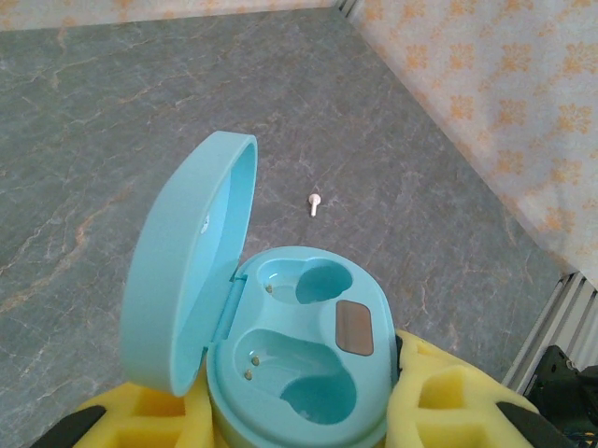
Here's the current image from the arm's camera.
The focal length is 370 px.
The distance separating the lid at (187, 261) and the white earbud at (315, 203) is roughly 44.0 centimetres.
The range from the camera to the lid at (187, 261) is 5.4 centimetres.
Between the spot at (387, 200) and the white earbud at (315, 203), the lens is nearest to the white earbud at (315, 203).
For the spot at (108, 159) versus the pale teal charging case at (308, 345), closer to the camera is the pale teal charging case at (308, 345).
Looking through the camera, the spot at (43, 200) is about 35.9 centimetres away.
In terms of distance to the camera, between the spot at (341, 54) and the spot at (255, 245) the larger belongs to the spot at (341, 54).
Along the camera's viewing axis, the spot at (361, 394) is 6.8 centimetres out.
